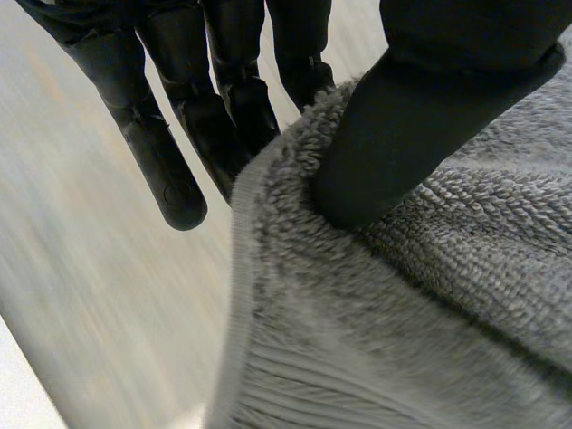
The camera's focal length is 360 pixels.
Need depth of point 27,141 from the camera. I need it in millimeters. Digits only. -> 551
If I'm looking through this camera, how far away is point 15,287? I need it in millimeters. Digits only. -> 535
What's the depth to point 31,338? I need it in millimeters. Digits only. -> 534
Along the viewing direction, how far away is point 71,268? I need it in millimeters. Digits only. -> 550
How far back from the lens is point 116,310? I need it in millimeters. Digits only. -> 557
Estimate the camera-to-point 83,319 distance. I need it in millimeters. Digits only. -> 548
